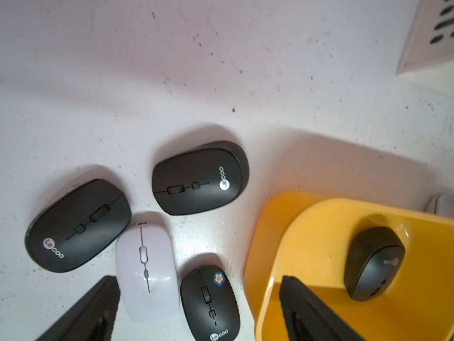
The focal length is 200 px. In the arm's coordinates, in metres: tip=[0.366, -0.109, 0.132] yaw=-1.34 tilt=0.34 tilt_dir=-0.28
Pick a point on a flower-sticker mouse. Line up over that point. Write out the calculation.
Flower-sticker mouse: pixel (219, 277)
Spot straight below the gripper: (179, 211)
Error right in the picture ≈ 0.041 m
Error up in the picture ≈ -0.074 m
Picture right, in the arm's axes = (cos(yaw), sin(yaw)) = (cos(-1.34), sin(-1.34)) = (0.229, -0.973)
Picture up, in the arm's axes = (-sin(yaw), cos(yaw)) = (0.973, 0.229)
Move = error right × picture right + error up × picture up = 0.041 × (0.229, -0.973) + (-0.074) × (0.973, 0.229) = (-0.063, -0.057) m
Goal = tip + move = (0.366, -0.109) + (-0.063, -0.057) = (0.303, -0.166) m
Distance to move = √((-0.063)² + (-0.057)²) = 0.085 m
Lined up already (within 0.02 m)? 0.085 ≥ 0.02, so no
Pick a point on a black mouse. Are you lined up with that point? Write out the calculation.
Black mouse: pixel (73, 230)
Spot straight below the gripper: (179, 211)
Error right in the picture ≈ -0.093 m
Error up in the picture ≈ -0.008 m
Picture right, in the arm's axes = (cos(yaw), sin(yaw)) = (cos(-1.34), sin(-1.34)) = (0.229, -0.973)
Picture up, in the arm's axes = (-sin(yaw), cos(yaw)) = (0.973, 0.229)
Move = error right × picture right + error up × picture up = -0.093 × (0.229, -0.973) + (-0.008) × (0.973, 0.229) = (-0.029, 0.089) m
Goal = tip + move = (0.366, -0.109) + (-0.029, 0.089) = (0.337, -0.020) m
Distance to move = √((-0.029)² + 0.089²) = 0.094 m
Lined up (within 0.02 m)? 0.094 ≥ 0.02, so no
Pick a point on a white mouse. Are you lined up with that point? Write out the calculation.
White mouse: pixel (148, 282)
Spot straight below the gripper: (179, 211)
Error right in the picture ≈ -0.034 m
Error up in the picture ≈ -0.066 m
Picture right, in the arm's axes = (cos(yaw), sin(yaw)) = (cos(-1.34), sin(-1.34)) = (0.229, -0.973)
Picture up, in the arm's axes = (-sin(yaw), cos(yaw)) = (0.973, 0.229)
Move = error right × picture right + error up × picture up = -0.034 × (0.229, -0.973) + (-0.066) × (0.973, 0.229) = (-0.072, 0.018) m
Goal = tip + move = (0.366, -0.109) + (-0.072, 0.018) = (0.294, -0.091) m
Distance to move = √((-0.072)² + 0.018²) = 0.074 m
Lined up (within 0.02 m)? 0.074 ≥ 0.02, so no
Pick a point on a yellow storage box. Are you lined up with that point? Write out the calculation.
Yellow storage box: pixel (308, 227)
Spot straight below the gripper: (179, 211)
Error right in the picture ≈ 0.154 m
Error up in the picture ≈ -0.033 m
Picture right, in the arm's axes = (cos(yaw), sin(yaw)) = (cos(-1.34), sin(-1.34)) = (0.229, -0.973)
Picture up, in the arm's axes = (-sin(yaw), cos(yaw)) = (0.973, 0.229)
Move = error right × picture right + error up × picture up = 0.154 × (0.229, -0.973) + (-0.033) × (0.973, 0.229) = (0.003, -0.157) m
Goal = tip + move = (0.366, -0.109) + (0.003, -0.157) = (0.369, -0.266) m
Distance to move = √(0.003² + (-0.157)²) = 0.157 m
Lined up (within 0.02 m)? 0.157 ≥ 0.02, so no
